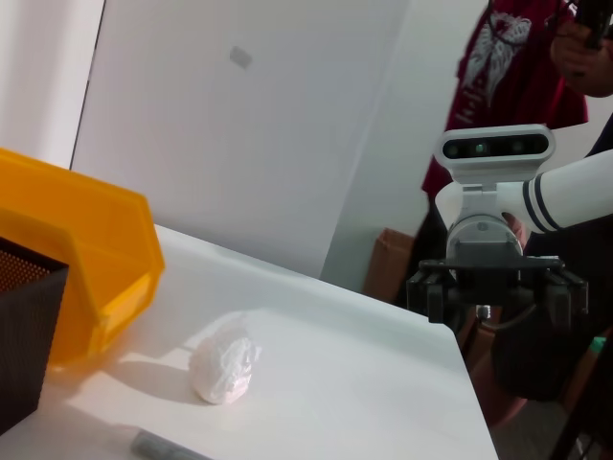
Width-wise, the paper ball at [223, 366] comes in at 6.5 cm.
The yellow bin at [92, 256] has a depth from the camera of 53.7 cm.
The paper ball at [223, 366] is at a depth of 47.6 cm.
